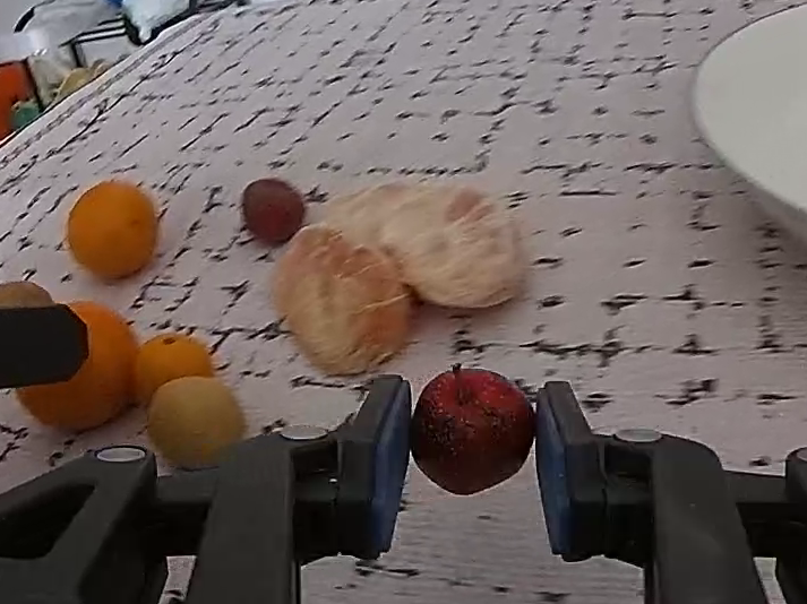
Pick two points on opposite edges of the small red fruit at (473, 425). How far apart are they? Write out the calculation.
True span ≈ 2.0 cm
Edge pixels: (451, 492), (491, 372)
Span in pixels = √((491 − 451)² + (492 − 372)²) = 126 px
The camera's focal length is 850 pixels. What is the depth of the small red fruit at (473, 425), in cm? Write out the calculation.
Depth = focal length × true span ÷ span in pixels = 850 × 2.0 ÷ 126 = 13.5 cm
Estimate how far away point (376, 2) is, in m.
0.569
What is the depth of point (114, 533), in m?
0.072
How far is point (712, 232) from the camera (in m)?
0.269
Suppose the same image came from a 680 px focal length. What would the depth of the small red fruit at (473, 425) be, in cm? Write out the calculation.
Depth = focal length × true span ÷ span in pixels = 680 × 2.0 ÷ 126 = 10.8 cm
